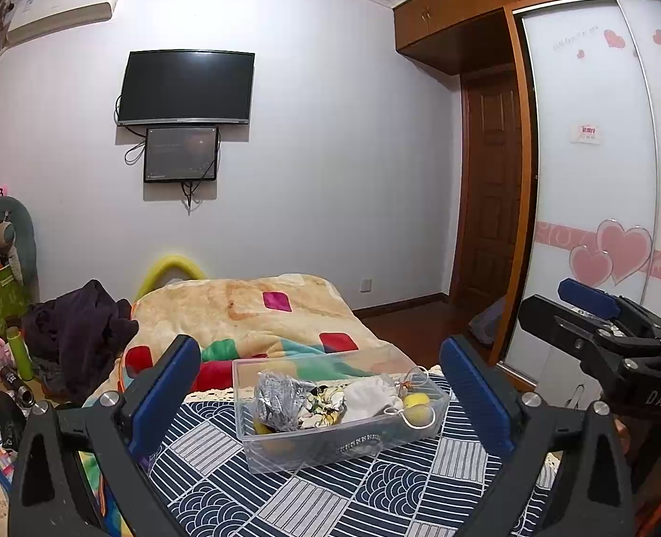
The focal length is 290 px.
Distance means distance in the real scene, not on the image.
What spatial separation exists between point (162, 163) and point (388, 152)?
1442mm

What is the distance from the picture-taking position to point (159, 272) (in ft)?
4.53

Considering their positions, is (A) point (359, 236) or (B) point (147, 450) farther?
(A) point (359, 236)

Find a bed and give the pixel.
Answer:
[274, 507]

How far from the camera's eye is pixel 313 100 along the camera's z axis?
154.8cm

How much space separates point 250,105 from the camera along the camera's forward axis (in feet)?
4.40

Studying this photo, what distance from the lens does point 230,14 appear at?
1145 mm

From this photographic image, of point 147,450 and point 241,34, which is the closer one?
point 147,450

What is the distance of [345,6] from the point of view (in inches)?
55.99

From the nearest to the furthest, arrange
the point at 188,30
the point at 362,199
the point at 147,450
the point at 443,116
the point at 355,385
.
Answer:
the point at 147,450 → the point at 355,385 → the point at 188,30 → the point at 362,199 → the point at 443,116

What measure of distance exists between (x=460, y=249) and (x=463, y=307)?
501 millimetres

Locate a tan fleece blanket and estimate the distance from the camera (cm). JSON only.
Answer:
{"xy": [245, 309], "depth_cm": 80.7}

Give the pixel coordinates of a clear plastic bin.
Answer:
(335, 446)

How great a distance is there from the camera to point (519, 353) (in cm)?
123.3

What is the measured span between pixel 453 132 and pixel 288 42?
1.53m

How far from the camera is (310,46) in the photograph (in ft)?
4.68

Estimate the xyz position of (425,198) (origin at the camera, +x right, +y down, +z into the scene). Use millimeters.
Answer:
(748, -544, 2152)

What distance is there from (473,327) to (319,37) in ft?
7.17

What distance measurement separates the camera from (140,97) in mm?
1046

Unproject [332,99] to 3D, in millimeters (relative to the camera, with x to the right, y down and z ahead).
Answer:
(22, -1054, 1598)
